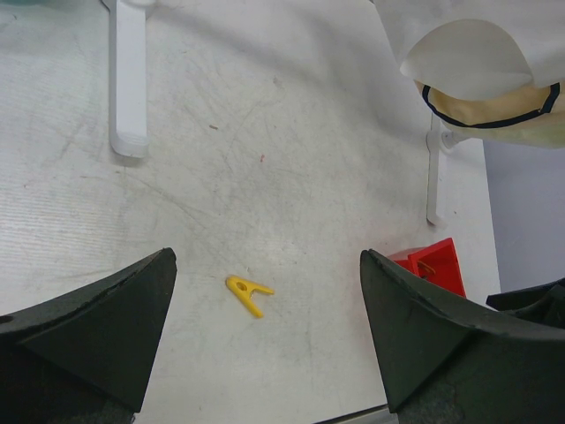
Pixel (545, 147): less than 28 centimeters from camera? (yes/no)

no

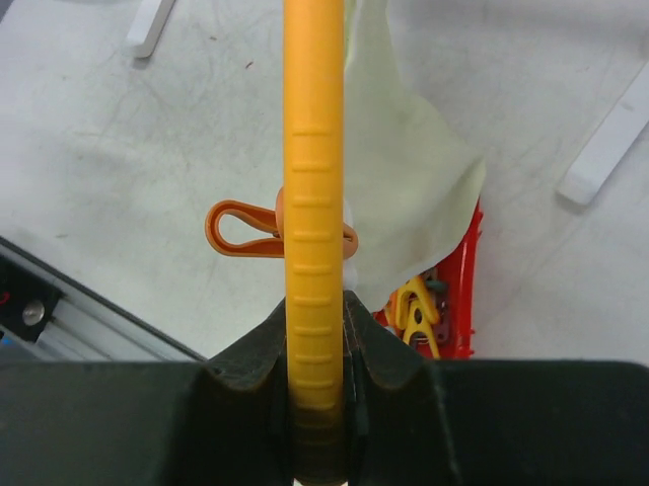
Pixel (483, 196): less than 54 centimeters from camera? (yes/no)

yes

